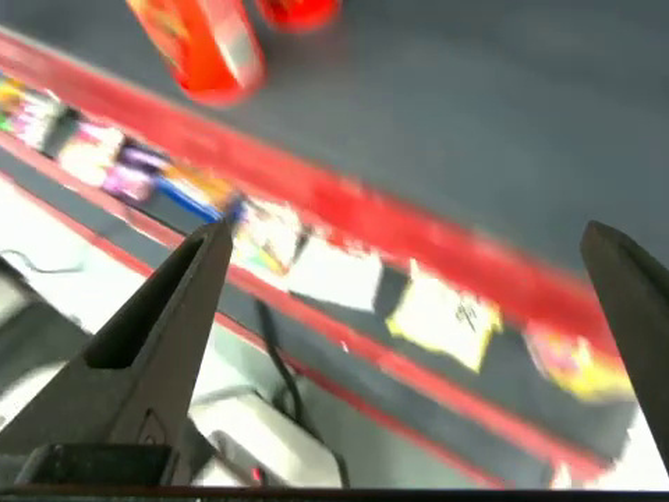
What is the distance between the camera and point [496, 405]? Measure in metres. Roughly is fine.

~0.58 m

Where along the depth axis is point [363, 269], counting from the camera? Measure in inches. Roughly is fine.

~26 in

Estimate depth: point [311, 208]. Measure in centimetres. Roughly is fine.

~30 cm

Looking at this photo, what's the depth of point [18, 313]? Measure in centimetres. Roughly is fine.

~47 cm

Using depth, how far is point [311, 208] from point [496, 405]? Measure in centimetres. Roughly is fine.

~43 cm

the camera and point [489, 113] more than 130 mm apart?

yes

